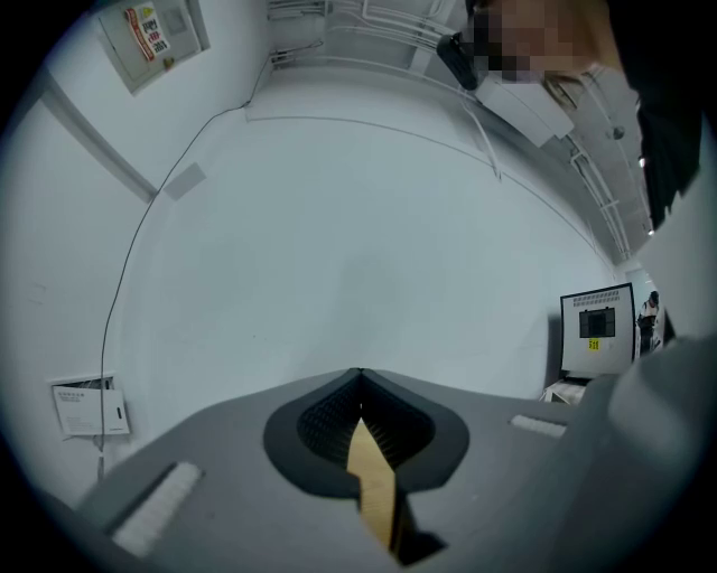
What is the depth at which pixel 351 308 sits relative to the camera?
0.534 m

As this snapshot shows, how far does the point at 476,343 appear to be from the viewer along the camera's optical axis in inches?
22.14

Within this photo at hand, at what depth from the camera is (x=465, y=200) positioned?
0.699 m

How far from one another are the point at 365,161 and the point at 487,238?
0.676 metres

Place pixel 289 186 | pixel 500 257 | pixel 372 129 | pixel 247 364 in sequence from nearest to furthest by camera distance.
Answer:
pixel 247 364, pixel 289 186, pixel 500 257, pixel 372 129

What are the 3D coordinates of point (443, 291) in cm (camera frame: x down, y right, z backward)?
(2.5, 31.9, -58.5)

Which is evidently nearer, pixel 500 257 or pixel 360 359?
pixel 360 359

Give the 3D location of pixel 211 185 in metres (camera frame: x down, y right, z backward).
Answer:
(-0.458, -0.667, -0.561)

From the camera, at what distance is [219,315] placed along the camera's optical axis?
476 millimetres

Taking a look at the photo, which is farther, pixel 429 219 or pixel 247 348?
pixel 429 219

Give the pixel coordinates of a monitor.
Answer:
[595, 329]

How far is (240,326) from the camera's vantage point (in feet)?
1.573

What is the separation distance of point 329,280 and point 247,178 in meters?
0.597

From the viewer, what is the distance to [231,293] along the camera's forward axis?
495 mm

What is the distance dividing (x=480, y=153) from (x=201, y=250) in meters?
1.674

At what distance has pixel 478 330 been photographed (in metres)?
0.574

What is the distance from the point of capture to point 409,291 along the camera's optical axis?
56.8 cm

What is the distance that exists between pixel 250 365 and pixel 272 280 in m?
0.289
